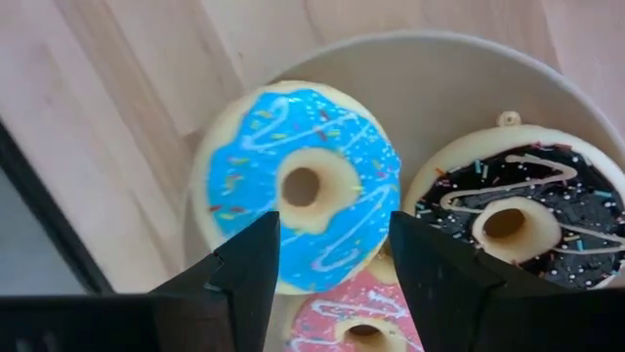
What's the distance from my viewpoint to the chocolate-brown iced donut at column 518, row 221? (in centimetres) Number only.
13.0
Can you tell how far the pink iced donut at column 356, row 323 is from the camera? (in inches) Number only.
5.7
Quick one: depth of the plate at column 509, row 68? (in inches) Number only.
4.6
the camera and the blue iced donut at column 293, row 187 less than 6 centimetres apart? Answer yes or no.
No
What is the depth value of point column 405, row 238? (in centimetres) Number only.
9.2
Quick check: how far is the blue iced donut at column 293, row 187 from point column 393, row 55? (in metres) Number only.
0.066
